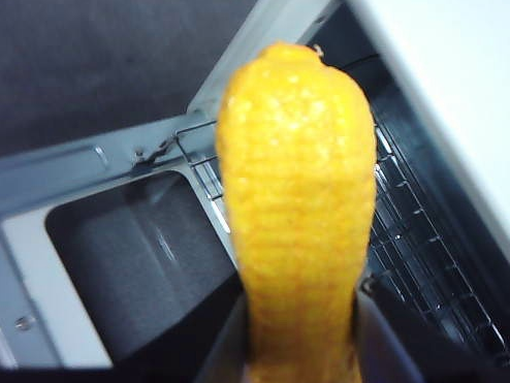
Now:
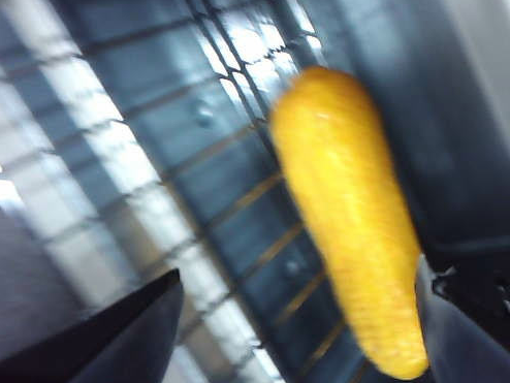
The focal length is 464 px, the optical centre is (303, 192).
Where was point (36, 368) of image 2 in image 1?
on the gripper
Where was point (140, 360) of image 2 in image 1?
on the gripper
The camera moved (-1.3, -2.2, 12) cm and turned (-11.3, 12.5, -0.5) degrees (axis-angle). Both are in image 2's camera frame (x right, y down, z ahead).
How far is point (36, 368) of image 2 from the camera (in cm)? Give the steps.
Same point in image 1: it moves with the camera, so can't triangulate
Depth ≈ 7.8 cm
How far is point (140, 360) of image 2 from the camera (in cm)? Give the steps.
Same point in image 1: it moves with the camera, so can't triangulate
Depth ≈ 10.2 cm
